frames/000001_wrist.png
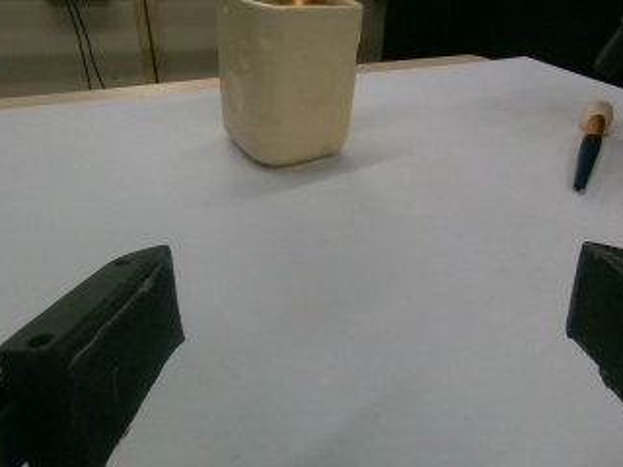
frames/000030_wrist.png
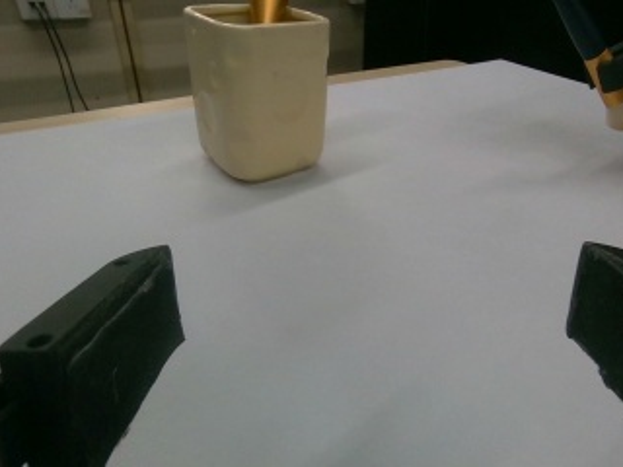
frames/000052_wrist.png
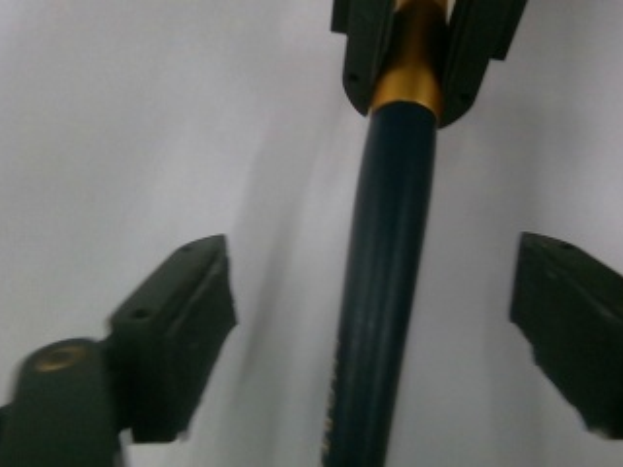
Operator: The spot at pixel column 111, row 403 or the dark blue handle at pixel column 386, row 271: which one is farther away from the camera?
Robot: dark blue handle at pixel column 386, row 271
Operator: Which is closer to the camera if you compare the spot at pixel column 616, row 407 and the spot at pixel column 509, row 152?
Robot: spot at pixel column 616, row 407
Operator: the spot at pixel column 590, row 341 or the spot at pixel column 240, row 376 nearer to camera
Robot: spot at pixel column 590, row 341
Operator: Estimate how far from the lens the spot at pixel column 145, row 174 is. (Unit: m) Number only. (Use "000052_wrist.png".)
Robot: 0.151
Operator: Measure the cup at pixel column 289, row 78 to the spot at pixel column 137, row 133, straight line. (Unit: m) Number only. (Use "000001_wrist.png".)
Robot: 0.150
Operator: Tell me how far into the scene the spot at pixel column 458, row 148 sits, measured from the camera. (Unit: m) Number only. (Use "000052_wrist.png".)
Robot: 0.161
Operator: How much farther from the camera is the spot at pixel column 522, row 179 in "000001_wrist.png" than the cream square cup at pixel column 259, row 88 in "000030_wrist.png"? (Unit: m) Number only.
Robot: 0.055
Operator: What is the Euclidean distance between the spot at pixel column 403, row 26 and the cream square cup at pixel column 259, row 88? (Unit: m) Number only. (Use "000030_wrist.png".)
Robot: 1.385
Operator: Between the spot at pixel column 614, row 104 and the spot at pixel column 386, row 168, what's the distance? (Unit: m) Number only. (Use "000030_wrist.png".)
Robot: 0.187
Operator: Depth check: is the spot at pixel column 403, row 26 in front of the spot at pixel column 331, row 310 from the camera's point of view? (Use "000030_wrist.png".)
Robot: no
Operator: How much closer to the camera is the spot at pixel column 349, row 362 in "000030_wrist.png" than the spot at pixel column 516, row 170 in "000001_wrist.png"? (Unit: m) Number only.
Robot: 0.153
